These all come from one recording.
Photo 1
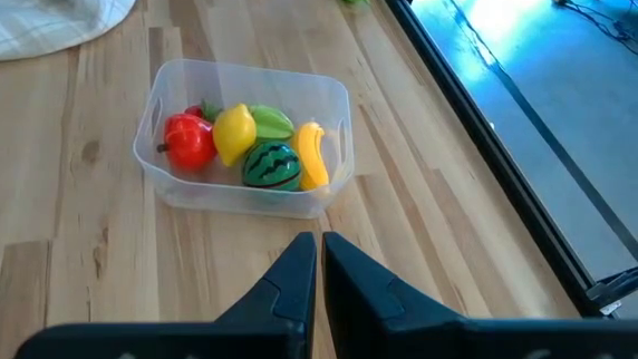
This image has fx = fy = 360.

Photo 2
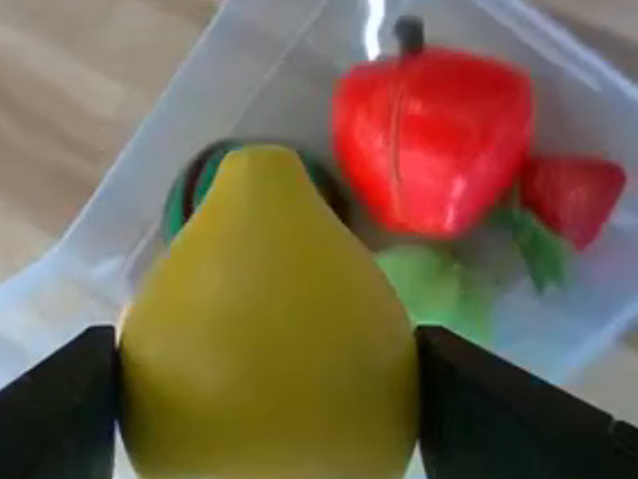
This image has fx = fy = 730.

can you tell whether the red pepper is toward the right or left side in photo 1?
left
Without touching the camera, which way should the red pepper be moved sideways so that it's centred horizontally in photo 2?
left
